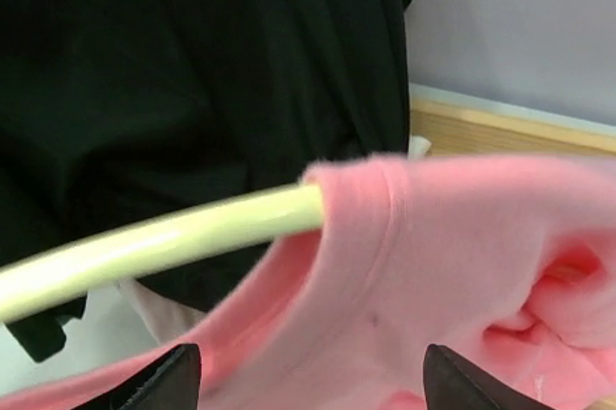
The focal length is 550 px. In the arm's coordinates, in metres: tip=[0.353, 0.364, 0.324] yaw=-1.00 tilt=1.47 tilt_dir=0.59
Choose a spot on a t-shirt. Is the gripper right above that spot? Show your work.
T-shirt: pixel (510, 259)
Going straight down, the gripper lands at: (310, 358)
Error right in the picture ≈ 0.057 m
Error up in the picture ≈ 0.022 m
Picture right, in the arm's axes = (cos(yaw), sin(yaw)) = (cos(-1.00), sin(-1.00)) = (0.540, -0.841)
Picture up, in the arm's axes = (-sin(yaw), cos(yaw)) = (0.841, 0.540)
Move = error right × picture right + error up × picture up = 0.057 × (0.540, -0.841) + 0.022 × (0.841, 0.540) = (0.049, -0.036) m
Target = tip + move = (0.353, 0.364) + (0.049, -0.036) = (0.402, 0.328) m
Distance to move = √(0.049² + (-0.036)²) = 0.061 m
Lined up (within 0.02 m)? 0.061 ≥ 0.02, so no
